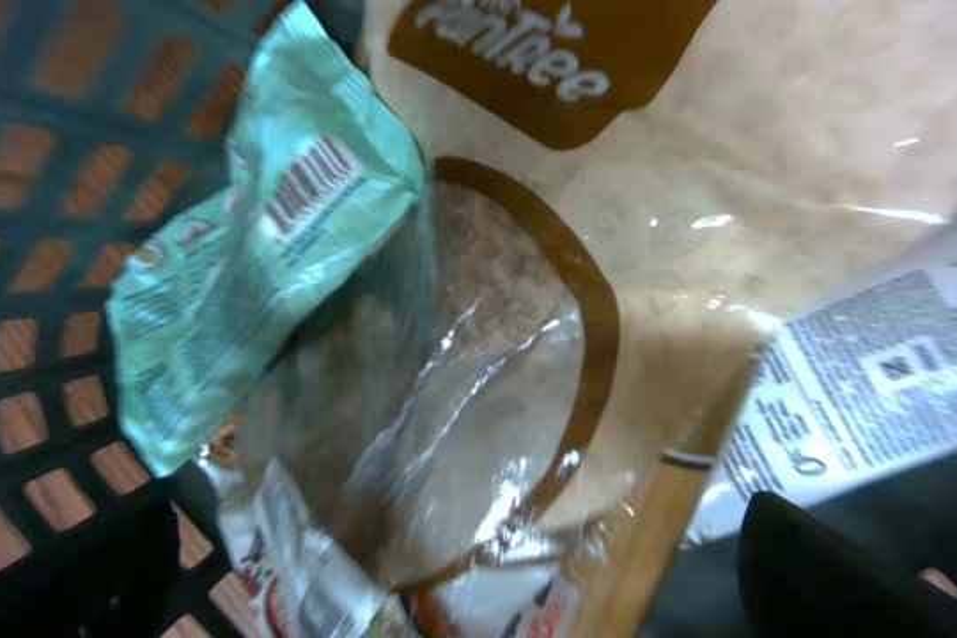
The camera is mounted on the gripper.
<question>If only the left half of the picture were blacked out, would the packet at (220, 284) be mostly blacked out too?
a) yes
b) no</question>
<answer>a)</answer>
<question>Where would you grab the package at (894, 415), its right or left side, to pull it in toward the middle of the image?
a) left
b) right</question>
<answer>a)</answer>
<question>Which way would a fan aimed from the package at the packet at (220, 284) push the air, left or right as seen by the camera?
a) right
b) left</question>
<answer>b)</answer>
